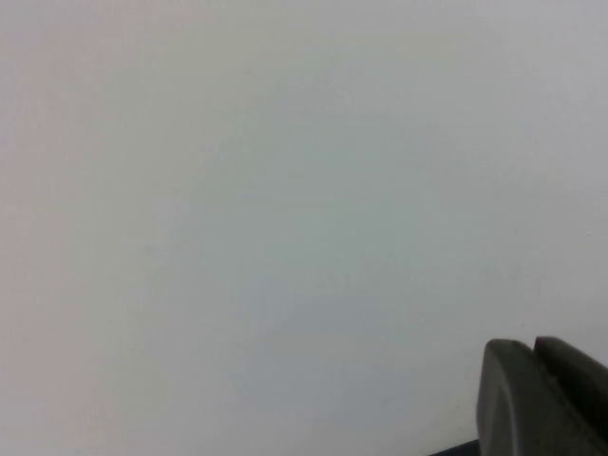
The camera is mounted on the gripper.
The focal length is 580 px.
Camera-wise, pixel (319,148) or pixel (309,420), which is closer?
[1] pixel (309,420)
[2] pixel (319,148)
[2] pixel (319,148)
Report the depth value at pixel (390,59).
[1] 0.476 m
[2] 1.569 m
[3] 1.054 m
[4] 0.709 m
[1] 0.476 m
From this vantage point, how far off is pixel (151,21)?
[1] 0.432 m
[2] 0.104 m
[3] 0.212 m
[1] 0.432 m
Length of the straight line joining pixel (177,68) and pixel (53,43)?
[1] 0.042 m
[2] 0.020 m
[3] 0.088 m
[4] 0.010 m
[3] 0.088 m
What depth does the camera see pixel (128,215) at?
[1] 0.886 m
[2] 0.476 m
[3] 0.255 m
[2] 0.476 m
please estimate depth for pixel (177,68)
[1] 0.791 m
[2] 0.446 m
[2] 0.446 m
